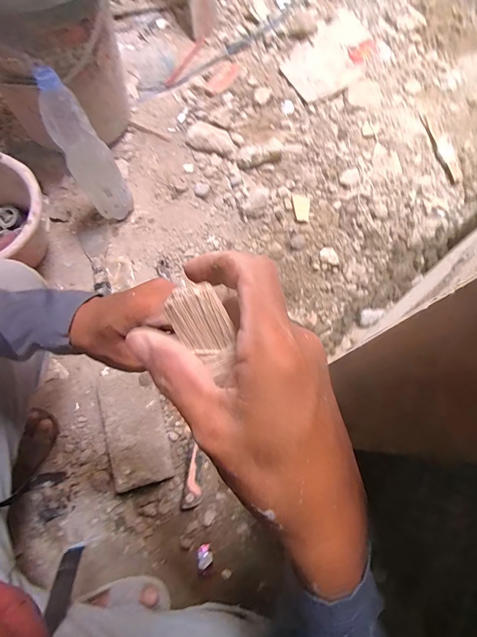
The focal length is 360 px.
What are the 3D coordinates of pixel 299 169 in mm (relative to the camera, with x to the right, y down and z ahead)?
(157, -379, 928)

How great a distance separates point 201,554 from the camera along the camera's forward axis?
2.119 ft

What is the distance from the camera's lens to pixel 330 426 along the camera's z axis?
0.168 meters

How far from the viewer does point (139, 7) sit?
105.2 centimetres

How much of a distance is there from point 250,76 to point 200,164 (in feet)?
1.023

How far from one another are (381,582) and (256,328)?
0.700 meters

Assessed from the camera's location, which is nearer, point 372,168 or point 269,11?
point 372,168

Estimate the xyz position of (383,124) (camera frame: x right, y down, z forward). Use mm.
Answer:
(368, -490, 915)

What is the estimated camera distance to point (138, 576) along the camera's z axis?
63.9cm

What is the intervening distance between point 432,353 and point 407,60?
3.823 ft

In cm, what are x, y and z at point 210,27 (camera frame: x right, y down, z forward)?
(-7.8, -82.6, 103.7)

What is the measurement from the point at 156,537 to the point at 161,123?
3.094 feet

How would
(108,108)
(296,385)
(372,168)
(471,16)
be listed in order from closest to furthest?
1. (296,385)
2. (108,108)
3. (372,168)
4. (471,16)

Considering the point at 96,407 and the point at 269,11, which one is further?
the point at 269,11

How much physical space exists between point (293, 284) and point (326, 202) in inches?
9.16

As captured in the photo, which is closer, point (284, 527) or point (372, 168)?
point (284, 527)

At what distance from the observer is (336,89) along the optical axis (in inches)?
37.88

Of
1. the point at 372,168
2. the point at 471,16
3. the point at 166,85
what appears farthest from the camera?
the point at 471,16

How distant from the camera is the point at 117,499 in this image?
2.224 ft

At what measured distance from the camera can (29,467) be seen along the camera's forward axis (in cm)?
64.5

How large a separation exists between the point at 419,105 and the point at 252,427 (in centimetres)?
111.5

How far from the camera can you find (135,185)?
2.958 feet

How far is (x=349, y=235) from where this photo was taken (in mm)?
837
